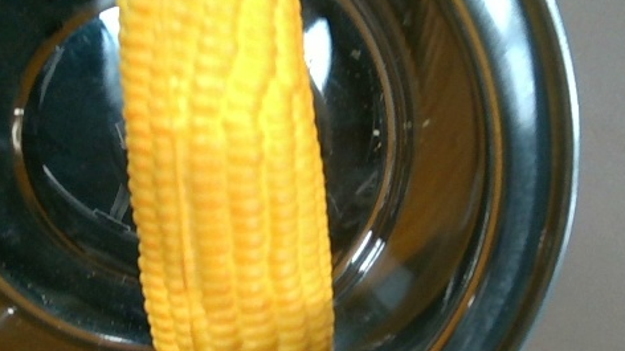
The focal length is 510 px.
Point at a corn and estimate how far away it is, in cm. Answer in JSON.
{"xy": [225, 183], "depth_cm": 11.8}
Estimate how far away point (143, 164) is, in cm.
12.2
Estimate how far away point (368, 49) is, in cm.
19.0
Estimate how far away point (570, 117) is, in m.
0.14
